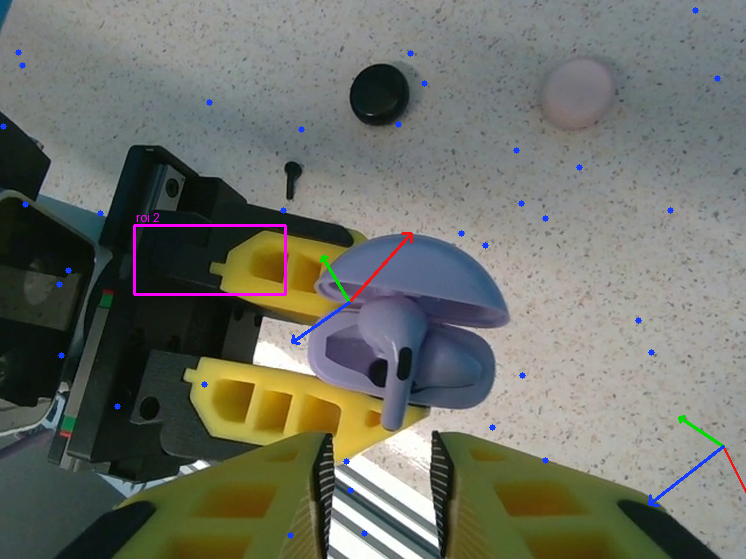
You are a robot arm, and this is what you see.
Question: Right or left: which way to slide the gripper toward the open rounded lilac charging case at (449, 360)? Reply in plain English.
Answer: Right.

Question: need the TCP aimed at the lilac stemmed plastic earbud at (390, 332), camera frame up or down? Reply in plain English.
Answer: Nudge it up.

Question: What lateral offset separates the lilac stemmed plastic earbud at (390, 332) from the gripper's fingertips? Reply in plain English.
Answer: Maybe 0.1 in to the right.

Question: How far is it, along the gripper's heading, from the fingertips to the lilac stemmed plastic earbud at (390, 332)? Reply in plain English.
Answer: I'd say 0.8 in.

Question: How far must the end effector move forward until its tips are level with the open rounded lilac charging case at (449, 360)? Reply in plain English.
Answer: 0.9 in ahead.

